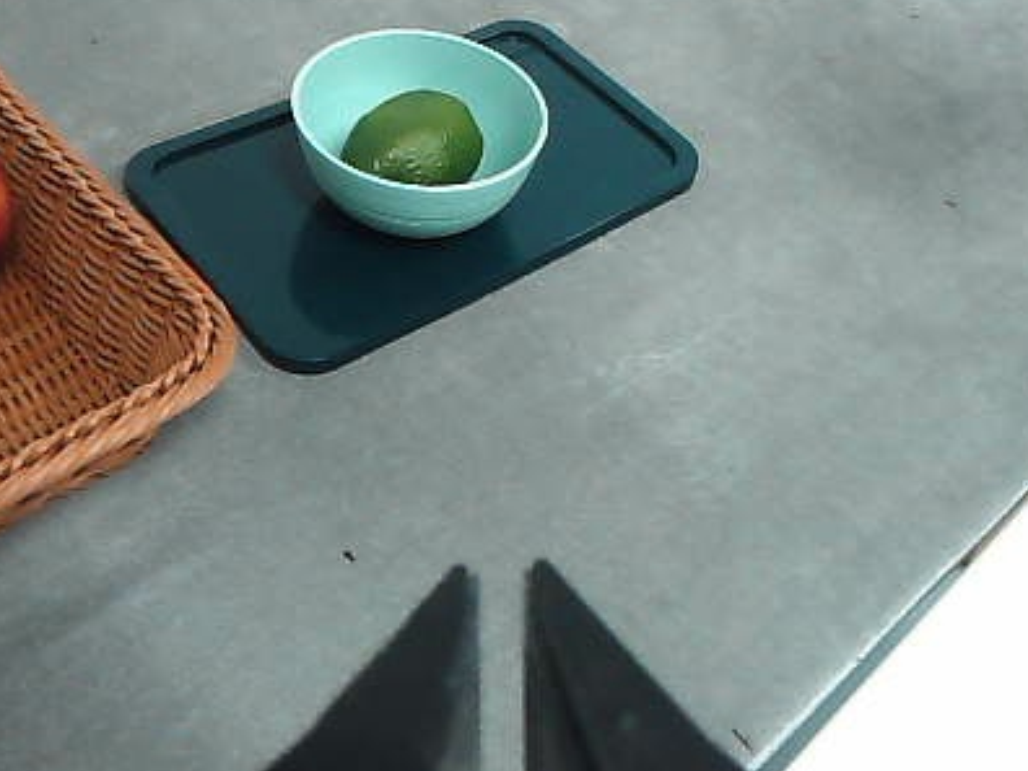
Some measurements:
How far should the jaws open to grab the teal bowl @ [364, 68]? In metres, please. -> 0.116
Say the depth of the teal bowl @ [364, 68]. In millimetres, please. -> 578
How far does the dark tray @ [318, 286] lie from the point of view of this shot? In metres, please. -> 0.539
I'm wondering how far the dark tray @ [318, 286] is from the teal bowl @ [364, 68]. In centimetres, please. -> 11.6
